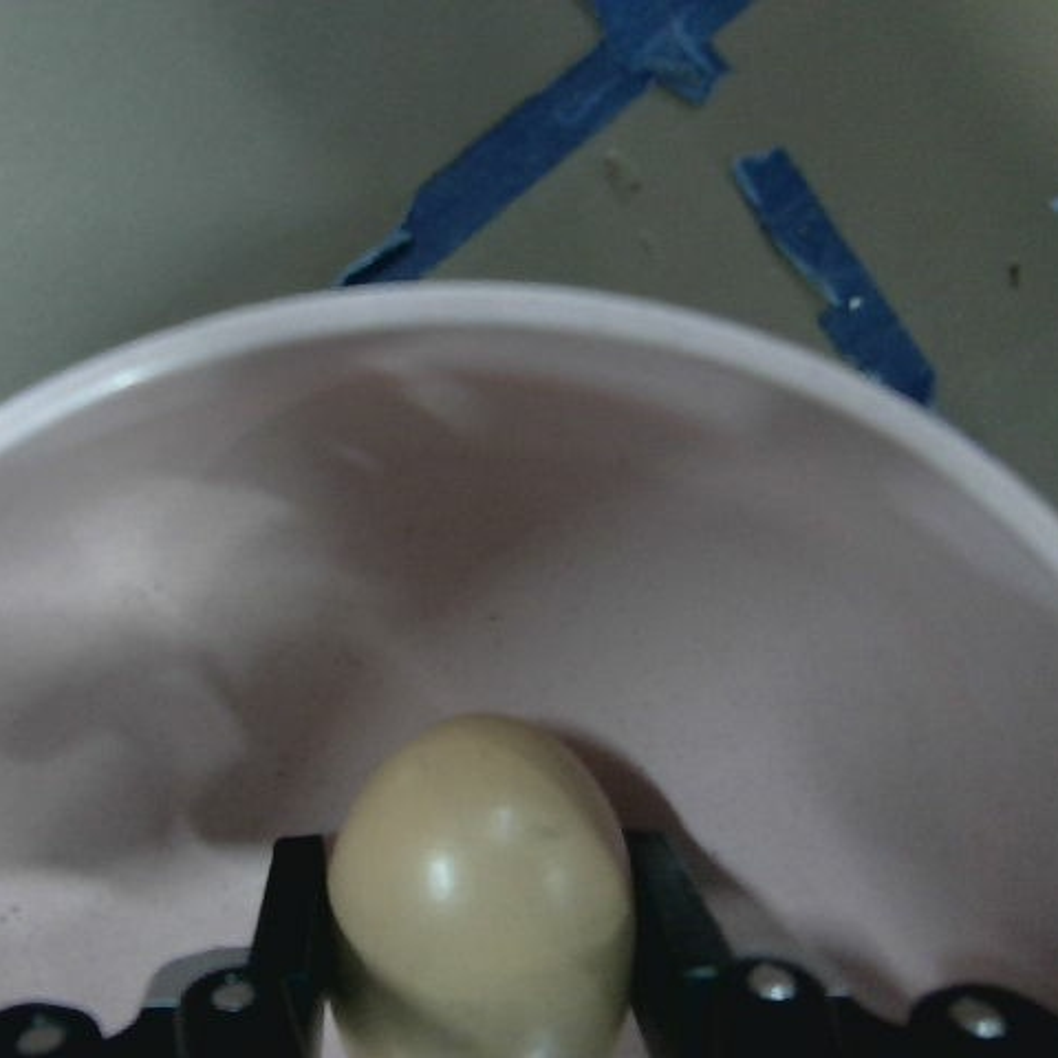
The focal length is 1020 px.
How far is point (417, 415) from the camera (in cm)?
14.0
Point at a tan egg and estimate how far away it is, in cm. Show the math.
Pixel: (486, 893)
Endpoints: (330, 896), (629, 880)
Size in the image = sqrt((629 - 330)^2 + (896 - 880)^2) = 299 px
Physical size ≈ 3.9 cm
Depth = focal length * physical size / size in the image = 1020 * 3.9 / 299 = 13.3 cm
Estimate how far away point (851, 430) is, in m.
0.150
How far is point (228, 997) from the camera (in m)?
0.111
